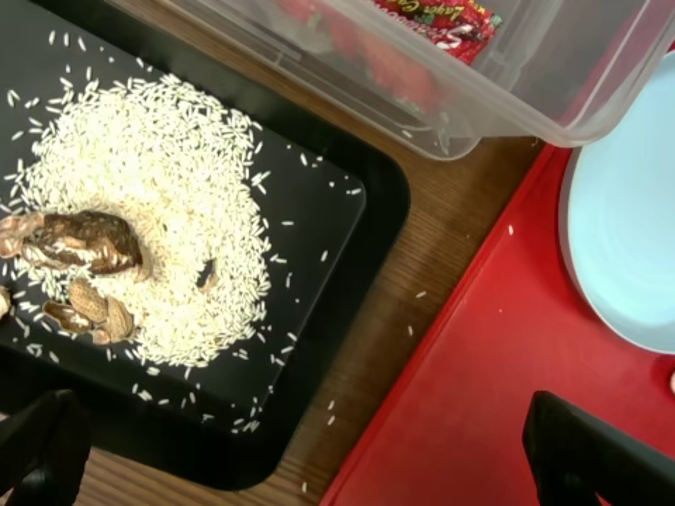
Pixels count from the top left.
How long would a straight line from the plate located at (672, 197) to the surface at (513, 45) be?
14.6cm.
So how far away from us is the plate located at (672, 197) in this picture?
30.2cm.
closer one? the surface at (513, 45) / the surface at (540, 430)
The surface at (540, 430).
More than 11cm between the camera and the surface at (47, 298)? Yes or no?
Yes.
